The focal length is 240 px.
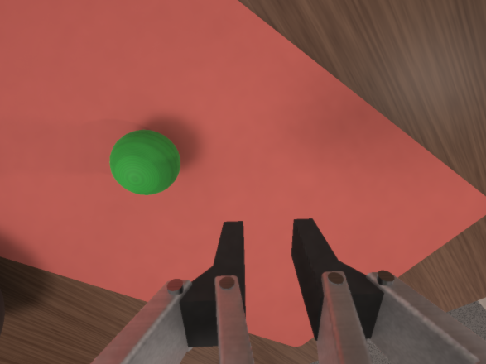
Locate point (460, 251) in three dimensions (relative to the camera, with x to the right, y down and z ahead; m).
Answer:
(0.224, 0.071, 0.243)

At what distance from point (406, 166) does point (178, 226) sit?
0.20 metres

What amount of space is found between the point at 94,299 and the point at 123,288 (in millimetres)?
43

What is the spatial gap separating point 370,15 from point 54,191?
0.26 m

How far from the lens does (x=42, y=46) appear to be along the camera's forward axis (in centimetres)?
14.7

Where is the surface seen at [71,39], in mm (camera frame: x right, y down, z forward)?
(-100, -83, 145)

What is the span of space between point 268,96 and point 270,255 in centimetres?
15.3

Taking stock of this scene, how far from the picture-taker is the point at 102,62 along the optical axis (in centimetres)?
15.1

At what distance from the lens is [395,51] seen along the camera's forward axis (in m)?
0.15

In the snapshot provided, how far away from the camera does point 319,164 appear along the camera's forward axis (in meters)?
0.19

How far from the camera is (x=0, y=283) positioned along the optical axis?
0.26m

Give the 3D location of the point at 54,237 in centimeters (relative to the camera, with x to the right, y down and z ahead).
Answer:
(-16.9, 5.0, 22.5)

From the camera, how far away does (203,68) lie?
153 millimetres

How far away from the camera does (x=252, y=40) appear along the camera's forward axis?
0.14 metres

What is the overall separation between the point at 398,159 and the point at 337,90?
0.08m

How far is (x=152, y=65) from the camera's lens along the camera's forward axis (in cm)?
15.2

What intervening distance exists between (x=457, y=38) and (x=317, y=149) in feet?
0.35

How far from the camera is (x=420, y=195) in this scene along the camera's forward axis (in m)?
0.20
